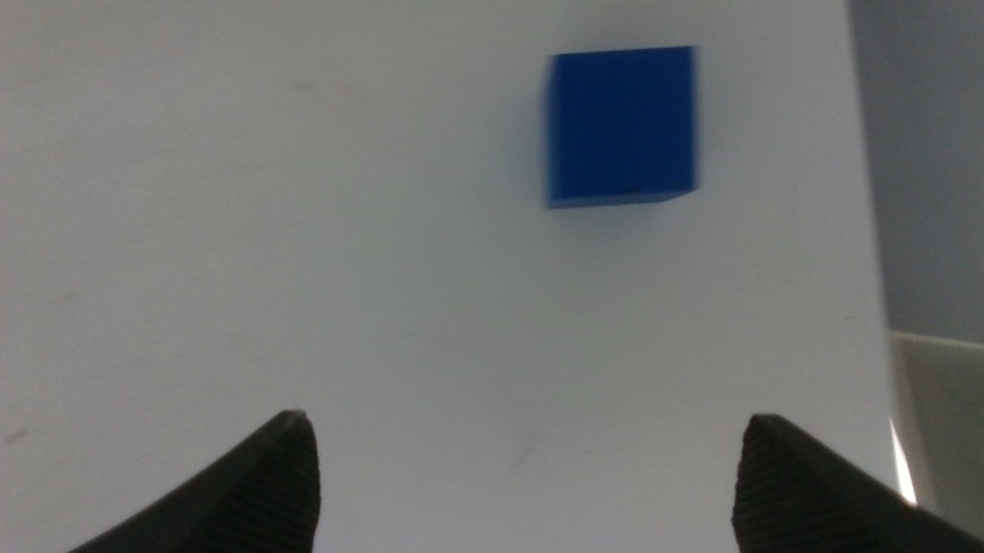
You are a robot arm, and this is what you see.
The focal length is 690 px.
The vertical component of the small solid deep-blue cube's offset from the gripper axis, in the wrist image, is 4.9 cm up.
The lateral move that lines the hand up with the small solid deep-blue cube is 3.8 cm to the right.
Ignoring sideways offset, the small solid deep-blue cube is ahead of the fingertips along the gripper's axis by 15.0 cm.
